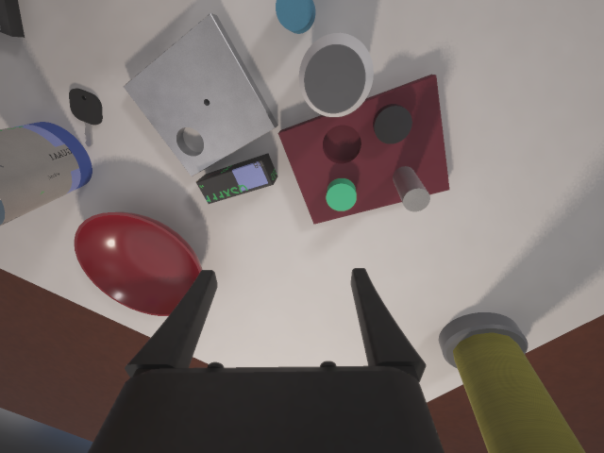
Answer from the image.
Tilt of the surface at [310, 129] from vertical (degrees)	90
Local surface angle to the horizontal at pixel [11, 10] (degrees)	89
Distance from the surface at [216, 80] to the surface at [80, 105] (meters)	0.14
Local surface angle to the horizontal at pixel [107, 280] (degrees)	58
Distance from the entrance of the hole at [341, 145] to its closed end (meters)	0.01
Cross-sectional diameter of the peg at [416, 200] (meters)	0.02
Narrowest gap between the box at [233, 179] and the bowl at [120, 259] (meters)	0.05
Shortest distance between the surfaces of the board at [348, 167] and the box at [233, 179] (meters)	0.02
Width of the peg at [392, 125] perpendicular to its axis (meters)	0.03
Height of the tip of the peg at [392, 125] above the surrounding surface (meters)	0.01
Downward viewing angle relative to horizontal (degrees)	58
